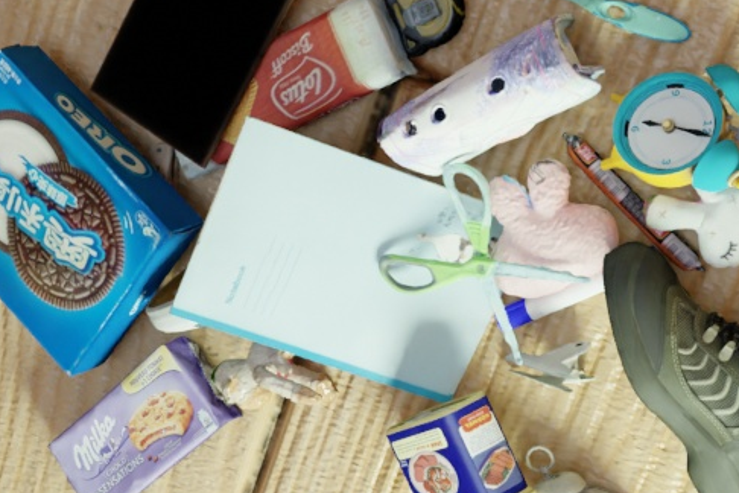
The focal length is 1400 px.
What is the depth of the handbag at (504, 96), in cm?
107.1
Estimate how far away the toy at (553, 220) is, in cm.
110.6
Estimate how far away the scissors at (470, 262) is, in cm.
109.6
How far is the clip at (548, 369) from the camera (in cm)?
112.6
